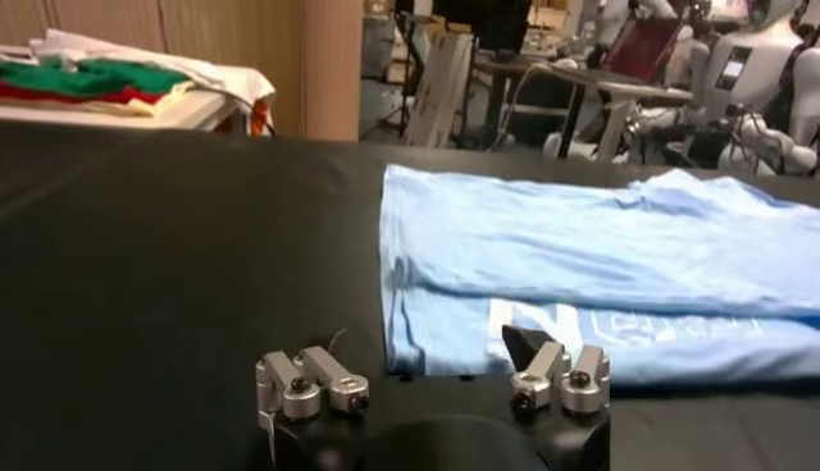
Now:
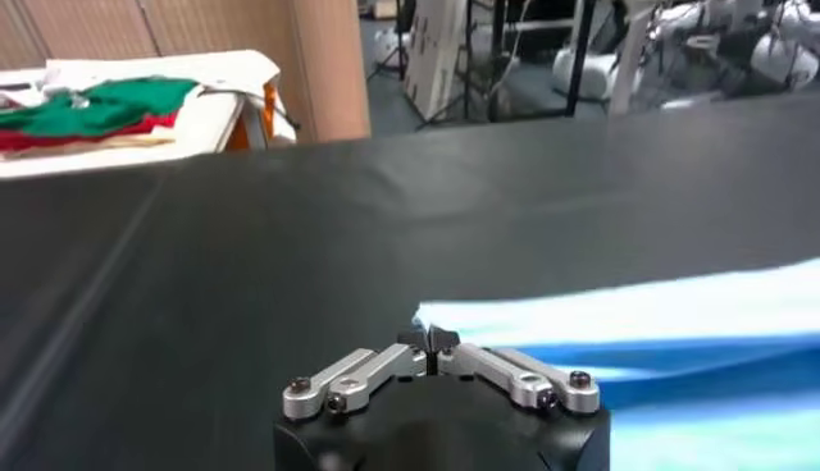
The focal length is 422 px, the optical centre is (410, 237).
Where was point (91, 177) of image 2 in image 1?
[57, 127]
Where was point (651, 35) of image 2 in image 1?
[631, 128]
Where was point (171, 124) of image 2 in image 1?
[151, 102]
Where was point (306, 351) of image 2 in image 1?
[208, 281]
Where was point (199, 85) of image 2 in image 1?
[191, 80]
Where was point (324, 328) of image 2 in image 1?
[233, 266]
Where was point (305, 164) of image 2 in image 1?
[267, 149]
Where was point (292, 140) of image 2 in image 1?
hidden
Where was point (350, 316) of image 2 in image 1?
[262, 262]
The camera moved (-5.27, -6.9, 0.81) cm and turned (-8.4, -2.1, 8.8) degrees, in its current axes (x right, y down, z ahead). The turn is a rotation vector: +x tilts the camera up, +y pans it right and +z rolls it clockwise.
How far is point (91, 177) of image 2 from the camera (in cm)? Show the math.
In image 1: (57, 127)
Lens distortion: small
Corrected for the turn = (57, 127) rotated by (8.4, 2.1, -8.8) degrees = (52, 119)
Shift in y = 119 - 177 = -58 px
Pixels from centre = 119 - 237 = -118 px
Depth = (focal length × move down - pixels from centre × move ahead) / shift = (422 × (-6.9) - (-118) × 0.81) / (-58) = (-2911.8 - (-95.58)) / (-58) = -2816.22 / (-58) = 48.6 cm
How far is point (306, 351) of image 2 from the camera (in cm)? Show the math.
In image 1: (208, 281)
Lens distortion: small
Corrected for the turn = (208, 281) rotated by (8.4, 2.1, -8.8) degrees = (233, 247)
Shift in y = 247 - 351 = -104 px
Pixels from centre = 247 - 237 = 10 px
Depth = (focal length × move down - pixels from centre × move ahead) / shift = (422 × (-6.9) - 10 × 0.81) / (-104) = (-2911.8 - 8.1) / (-104) = -2919.9 / (-104) = 28.1 cm
